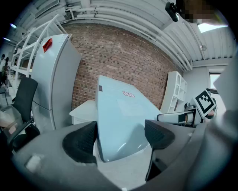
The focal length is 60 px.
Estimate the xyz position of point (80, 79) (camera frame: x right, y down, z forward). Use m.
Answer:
(-0.720, -0.281, 0.898)

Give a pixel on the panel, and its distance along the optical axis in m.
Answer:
(119,119), 0.093 m

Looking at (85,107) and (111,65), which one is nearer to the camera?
(85,107)

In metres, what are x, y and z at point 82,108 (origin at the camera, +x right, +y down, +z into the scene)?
(-0.451, 0.164, 0.601)

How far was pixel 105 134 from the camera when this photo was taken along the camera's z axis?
0.064 metres

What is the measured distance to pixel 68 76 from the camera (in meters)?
0.614

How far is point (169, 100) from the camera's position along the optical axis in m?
1.149

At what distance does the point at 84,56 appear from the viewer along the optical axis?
841 millimetres

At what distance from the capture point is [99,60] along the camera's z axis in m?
0.918

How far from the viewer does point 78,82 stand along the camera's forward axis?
0.897 meters

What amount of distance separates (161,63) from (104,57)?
1455 millimetres

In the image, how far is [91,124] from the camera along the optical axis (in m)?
0.068

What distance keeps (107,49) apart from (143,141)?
1289 millimetres

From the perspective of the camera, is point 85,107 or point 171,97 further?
point 171,97

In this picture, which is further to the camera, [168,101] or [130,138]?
[168,101]

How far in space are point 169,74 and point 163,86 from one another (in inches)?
15.52

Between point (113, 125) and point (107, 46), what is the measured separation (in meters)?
1.312

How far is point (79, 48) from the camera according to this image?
2.569 ft
